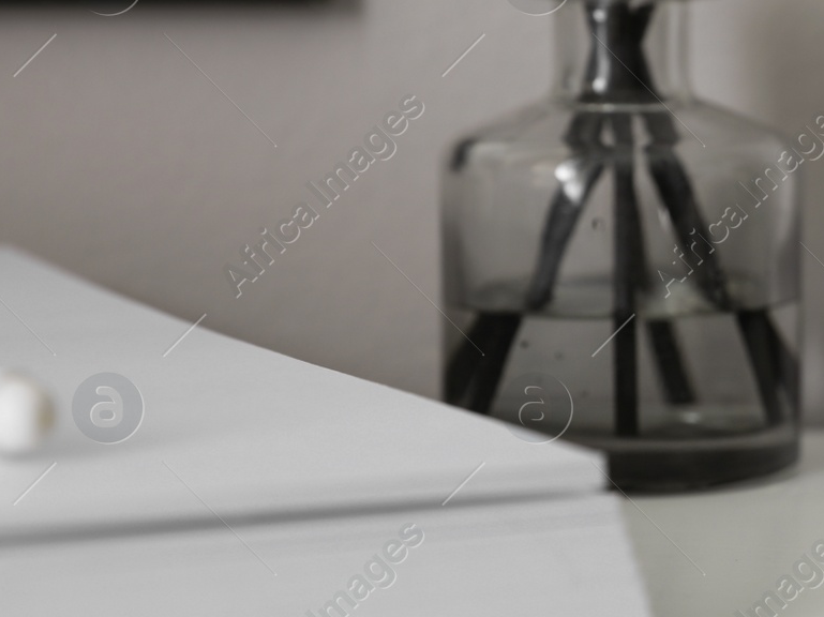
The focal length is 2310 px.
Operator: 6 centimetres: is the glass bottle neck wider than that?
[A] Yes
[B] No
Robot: B
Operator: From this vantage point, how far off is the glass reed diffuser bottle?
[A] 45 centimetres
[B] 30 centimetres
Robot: A
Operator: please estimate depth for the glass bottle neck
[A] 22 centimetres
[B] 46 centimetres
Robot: B
